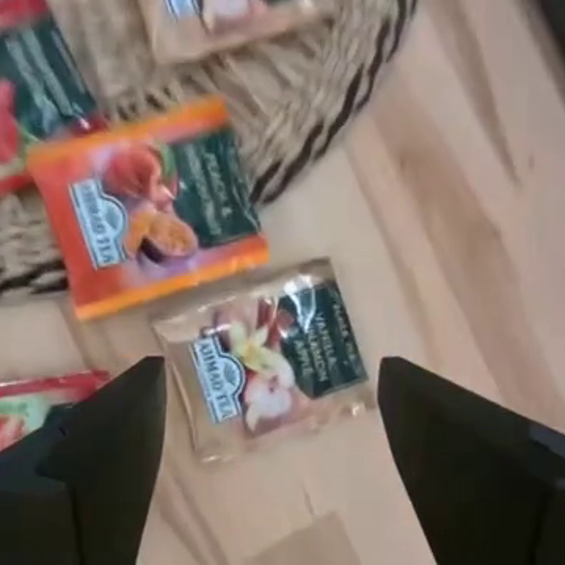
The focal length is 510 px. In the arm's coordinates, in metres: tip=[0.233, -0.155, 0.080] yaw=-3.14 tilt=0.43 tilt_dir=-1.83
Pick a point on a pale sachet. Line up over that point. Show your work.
Pale sachet: pixel (262, 361)
Going straight down, the gripper lands at: (223, 344)
Error right in the picture ≈ 0.016 m
Error up in the picture ≈ -0.007 m
Picture right, in the arm's axes = (cos(yaw), sin(yaw)) = (cos(-3.14), sin(-3.14)) = (-1.000, -0.002)
Picture up, in the arm's axes = (-sin(yaw), cos(yaw)) = (0.002, -1.000)
Move = error right · picture right + error up · picture up = 0.016 · (-1.000, -0.002) + (-0.007) · (0.002, -1.000) = (-0.016, 0.007) m
Target = tip + move = (0.233, -0.155) + (-0.016, 0.007) = (0.217, -0.148) m
Distance to move = √((-0.016)² + 0.007²) = 0.017 m
Lined up to begin with (within 0.02 m)? 0.017 < 0.02, so yes
